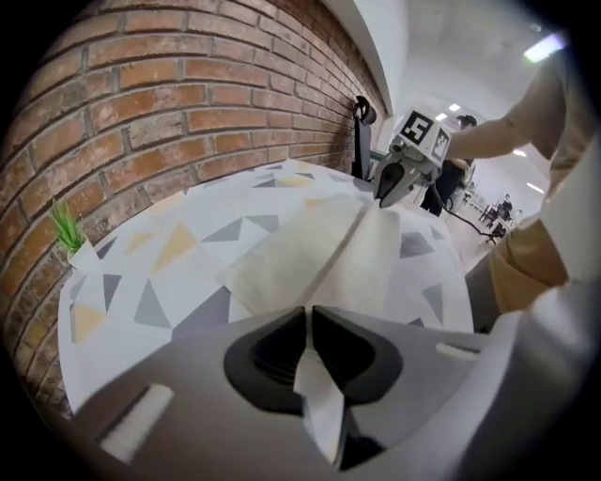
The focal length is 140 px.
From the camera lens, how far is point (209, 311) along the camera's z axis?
0.386 feet

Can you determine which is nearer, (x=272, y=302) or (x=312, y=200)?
(x=272, y=302)

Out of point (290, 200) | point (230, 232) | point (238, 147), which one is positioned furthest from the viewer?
point (238, 147)

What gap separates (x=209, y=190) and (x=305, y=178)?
25.8 centimetres

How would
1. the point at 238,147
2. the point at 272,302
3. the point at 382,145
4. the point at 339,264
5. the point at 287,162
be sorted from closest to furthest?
1. the point at 272,302
2. the point at 339,264
3. the point at 238,147
4. the point at 287,162
5. the point at 382,145

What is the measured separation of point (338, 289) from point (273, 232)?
0.124 meters

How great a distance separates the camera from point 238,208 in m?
0.250

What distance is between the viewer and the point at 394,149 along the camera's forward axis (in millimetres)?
222

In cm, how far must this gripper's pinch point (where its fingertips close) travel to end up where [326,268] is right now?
7.0

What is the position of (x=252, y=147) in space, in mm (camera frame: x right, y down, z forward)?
(-147, -271, 366)

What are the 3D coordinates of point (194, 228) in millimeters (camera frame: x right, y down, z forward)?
(-174, -16, 197)

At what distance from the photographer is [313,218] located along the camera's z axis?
0.821 ft

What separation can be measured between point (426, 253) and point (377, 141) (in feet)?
8.900

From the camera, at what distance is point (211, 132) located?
250 mm

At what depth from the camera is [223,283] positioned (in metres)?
0.143

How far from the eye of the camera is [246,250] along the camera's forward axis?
0.181 meters

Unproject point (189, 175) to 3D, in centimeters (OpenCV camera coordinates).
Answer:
(-26.1, -14.8, 26.0)

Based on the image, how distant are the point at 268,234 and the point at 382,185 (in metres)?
0.258

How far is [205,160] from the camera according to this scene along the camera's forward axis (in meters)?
0.274

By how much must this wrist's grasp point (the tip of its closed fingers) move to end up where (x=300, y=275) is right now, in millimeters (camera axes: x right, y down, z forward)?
(-9, -10, 53)

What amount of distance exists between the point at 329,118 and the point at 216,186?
0.671 metres

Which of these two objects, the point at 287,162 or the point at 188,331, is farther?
the point at 287,162

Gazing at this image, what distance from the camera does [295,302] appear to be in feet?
0.466

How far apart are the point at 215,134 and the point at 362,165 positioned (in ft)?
2.587

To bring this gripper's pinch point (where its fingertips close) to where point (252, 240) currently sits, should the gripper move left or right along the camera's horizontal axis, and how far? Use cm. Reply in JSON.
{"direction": "left", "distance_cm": 7.8}

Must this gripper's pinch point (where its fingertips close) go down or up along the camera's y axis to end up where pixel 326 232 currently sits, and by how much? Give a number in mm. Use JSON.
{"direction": "up", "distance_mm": 63}

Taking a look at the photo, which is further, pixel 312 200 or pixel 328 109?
pixel 328 109
